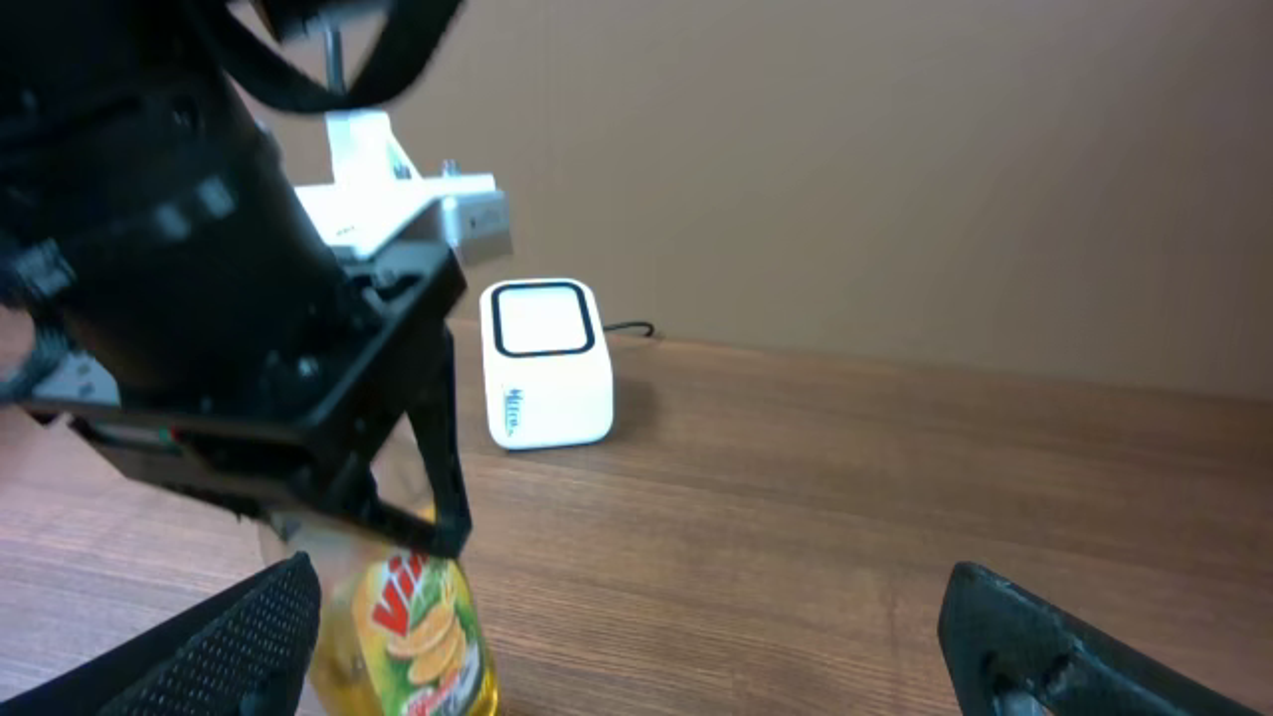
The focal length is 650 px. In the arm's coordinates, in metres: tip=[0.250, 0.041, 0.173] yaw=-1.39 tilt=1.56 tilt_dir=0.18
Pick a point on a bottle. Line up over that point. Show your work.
Bottle: at (400, 585)
Where the gripper would land: below the picture
Gap right in the picture ≈ -0.060 m
Gap up in the picture ≈ 0.058 m
Picture right, in the arm's axes = (cos(yaw), sin(yaw)) = (cos(-1.39), sin(-1.39)) = (0.180, -0.984)
Picture up, in the arm's axes = (-sin(yaw), cos(yaw)) = (0.984, 0.180)
Move = gap right × picture right + gap up × picture up = -0.060 × (0.180, -0.984) + 0.058 × (0.984, 0.180) = (0.046, 0.069) m
New position = tip + move = (0.250, 0.041) + (0.046, 0.069) = (0.296, 0.110) m
Distance to move = √(0.046² + 0.069²) = 0.083 m
Lined up before the move (within 0.02 m)? 0.083 ≥ 0.02, so no
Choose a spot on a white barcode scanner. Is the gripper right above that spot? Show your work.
White barcode scanner: at (545, 357)
Where the gripper would land: below the picture
Gap right in the picture ≈ -0.058 m
Gap up in the picture ≈ 0.348 m
Picture right, in the arm's axes = (cos(yaw), sin(yaw)) = (cos(-1.39), sin(-1.39)) = (0.180, -0.984)
Picture up, in the arm's axes = (-sin(yaw), cos(yaw)) = (0.984, 0.180)
Move = gap right × picture right + gap up × picture up = -0.058 × (0.180, -0.984) + 0.348 × (0.984, 0.180) = (0.332, 0.120) m
New position = tip + move = (0.250, 0.041) + (0.332, 0.120) = (0.582, 0.161) m
Distance to move = √(0.332² + 0.120²) = 0.353 m
Lined up (within 0.02 m)? 0.353 ≥ 0.02, so no
